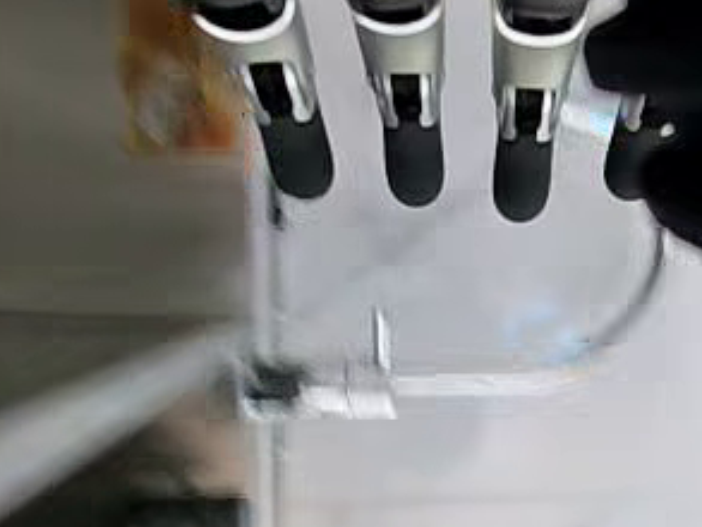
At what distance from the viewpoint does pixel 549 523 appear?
0.654m

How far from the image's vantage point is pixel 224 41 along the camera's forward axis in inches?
5.46

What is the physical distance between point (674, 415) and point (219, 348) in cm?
41.8

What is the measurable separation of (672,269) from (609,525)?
9.88 inches

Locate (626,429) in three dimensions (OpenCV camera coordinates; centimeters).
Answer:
(25.2, 15.4, 64.5)

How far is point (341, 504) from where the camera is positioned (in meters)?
0.672

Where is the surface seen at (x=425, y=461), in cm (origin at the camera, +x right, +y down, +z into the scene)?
(6.4, 18.0, 66.5)

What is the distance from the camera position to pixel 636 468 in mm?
644

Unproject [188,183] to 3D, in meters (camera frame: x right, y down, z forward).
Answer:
(-0.106, -0.052, 0.556)

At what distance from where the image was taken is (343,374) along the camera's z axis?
0.527 metres

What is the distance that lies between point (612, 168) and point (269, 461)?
543mm

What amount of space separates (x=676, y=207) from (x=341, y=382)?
0.479m

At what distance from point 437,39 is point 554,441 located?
1.876ft

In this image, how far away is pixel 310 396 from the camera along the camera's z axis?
1.729ft

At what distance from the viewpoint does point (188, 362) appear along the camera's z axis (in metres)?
0.403

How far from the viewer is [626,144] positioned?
15.6 centimetres

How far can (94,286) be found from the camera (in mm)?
552

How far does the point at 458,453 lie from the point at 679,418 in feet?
0.692
